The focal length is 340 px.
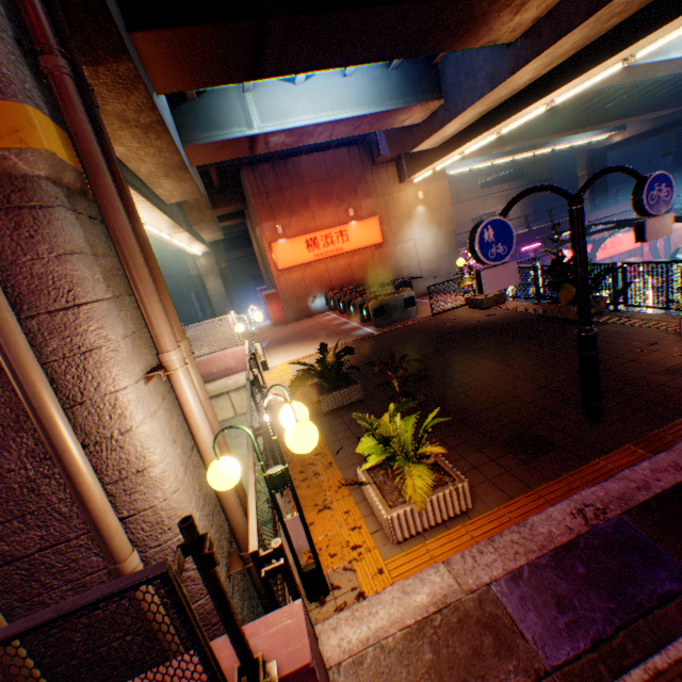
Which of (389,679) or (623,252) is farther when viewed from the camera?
(623,252)

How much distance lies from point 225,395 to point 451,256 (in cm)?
1726

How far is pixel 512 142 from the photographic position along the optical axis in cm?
2619

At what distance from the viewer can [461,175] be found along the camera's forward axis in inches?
1905

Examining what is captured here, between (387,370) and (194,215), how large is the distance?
18.5 m

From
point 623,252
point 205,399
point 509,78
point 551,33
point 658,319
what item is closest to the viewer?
point 205,399

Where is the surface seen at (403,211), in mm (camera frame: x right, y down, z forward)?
(3879, -8056, 21219)

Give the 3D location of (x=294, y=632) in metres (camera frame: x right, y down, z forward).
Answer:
(-0.33, 2.07, 2.42)

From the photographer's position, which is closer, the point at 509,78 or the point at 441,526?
the point at 441,526

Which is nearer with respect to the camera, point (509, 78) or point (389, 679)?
point (389, 679)

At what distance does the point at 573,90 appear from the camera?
10.6m

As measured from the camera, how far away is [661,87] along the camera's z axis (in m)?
26.9

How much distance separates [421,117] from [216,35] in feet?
33.8

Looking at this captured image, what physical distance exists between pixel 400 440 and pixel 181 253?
142 ft

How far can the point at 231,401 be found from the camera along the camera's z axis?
12.3m

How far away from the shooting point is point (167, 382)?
13.4ft

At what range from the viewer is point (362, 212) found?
67.4 ft

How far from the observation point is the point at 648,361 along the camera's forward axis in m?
6.21

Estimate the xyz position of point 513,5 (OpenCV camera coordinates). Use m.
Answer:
(4.03, -7.84, 7.98)

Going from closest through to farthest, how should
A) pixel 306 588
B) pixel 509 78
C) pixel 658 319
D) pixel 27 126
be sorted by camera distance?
pixel 27 126 → pixel 306 588 → pixel 658 319 → pixel 509 78

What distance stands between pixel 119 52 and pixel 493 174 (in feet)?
181

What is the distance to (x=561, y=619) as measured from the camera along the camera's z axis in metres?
2.85

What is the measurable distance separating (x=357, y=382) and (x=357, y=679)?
205 inches
